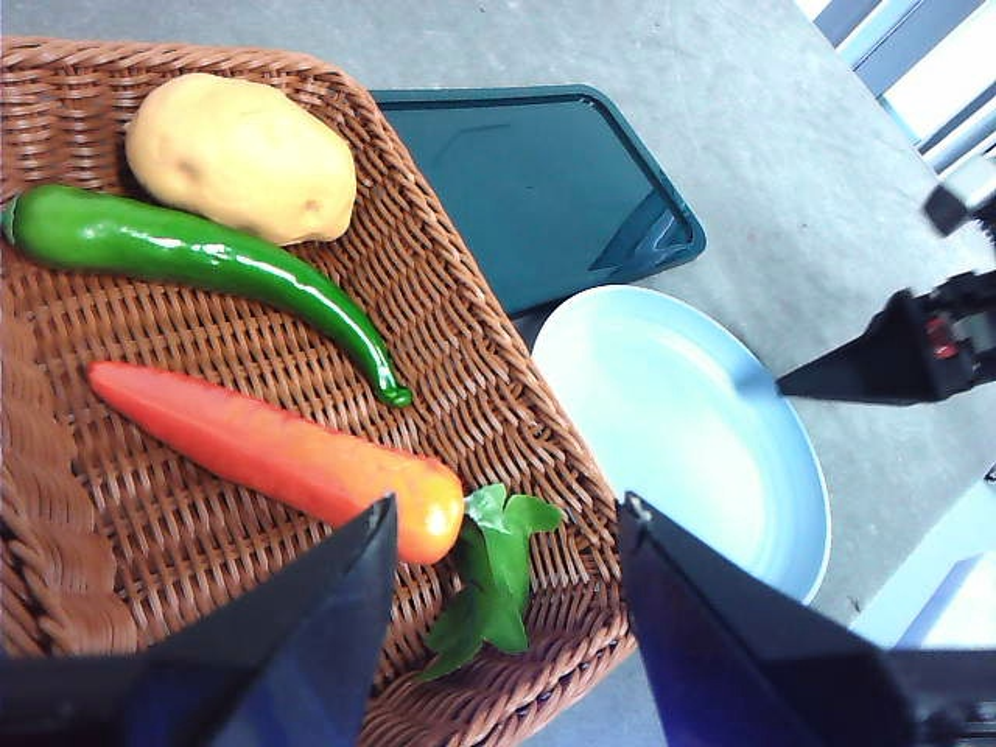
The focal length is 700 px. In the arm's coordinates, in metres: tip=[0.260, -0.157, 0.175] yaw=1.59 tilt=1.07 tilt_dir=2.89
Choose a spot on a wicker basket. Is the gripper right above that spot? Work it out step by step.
Wicker basket: pixel (514, 436)
Spot straight below the gripper: (305, 700)
Gap right in the image ≈ 0.060 m
Gap up in the image ≈ 0.100 m
Image right, in the arm's axes = (cos(yaw), sin(yaw)) = (cos(1.59), sin(1.59)) = (-0.019, 1.000)
Image up, in the arm's axes = (-sin(yaw), cos(yaw)) = (-1.000, -0.019)
Move = gap right × image right + gap up × image up = 0.060 × (-0.019, 1.000) + 0.100 × (-1.000, -0.019) = (-0.101, 0.058) m
Goal = tip + move = (0.260, -0.157) + (-0.101, 0.058) = (0.159, -0.099) m
Distance to move = √((-0.101)² + 0.058²) = 0.116 m
Lined up (within 0.02 m)? 0.116 ≥ 0.02, so no
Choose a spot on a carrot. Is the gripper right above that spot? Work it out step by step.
Carrot: pixel (273, 458)
Spot straight below the gripper: (305, 700)
Gap right in the image ≈ -0.033 m
Gap up in the image ≈ 0.067 m
Image right, in the arm's axes = (cos(yaw), sin(yaw)) = (cos(1.59), sin(1.59)) = (-0.019, 1.000)
Image up, in the arm's axes = (-sin(yaw), cos(yaw)) = (-1.000, -0.019)
Move = gap right × image right + gap up × image up = -0.033 × (-0.019, 1.000) + 0.067 × (-1.000, -0.019) = (-0.066, -0.034) m
Goal = tip + move = (0.260, -0.157) + (-0.066, -0.034) = (0.194, -0.191) m
Distance to move = √((-0.066)² + (-0.034)²) = 0.074 m
Lined up (within 0.02 m)? 0.074 ≥ 0.02, so no
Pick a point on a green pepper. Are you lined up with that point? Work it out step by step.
Green pepper: pixel (204, 259)
Spot straight below the gripper: (305, 700)
Gap right in the image ≈ -0.075 m
Gap up in the image ≈ 0.145 m
Image right, in the arm's axes = (cos(yaw), sin(yaw)) = (cos(1.59), sin(1.59)) = (-0.019, 1.000)
Image up, in the arm's axes = (-sin(yaw), cos(yaw)) = (-1.000, -0.019)
Move = gap right × image right + gap up × image up = -0.075 × (-0.019, 1.000) + 0.145 × (-1.000, -0.019) = (-0.144, -0.078) m
Goal = tip + move = (0.260, -0.157) + (-0.144, -0.078) = (0.116, -0.235) m
Distance to move = √((-0.144)² + (-0.078)²) = 0.164 m
Lined up (within 0.02 m)? 0.164 ≥ 0.02, so no
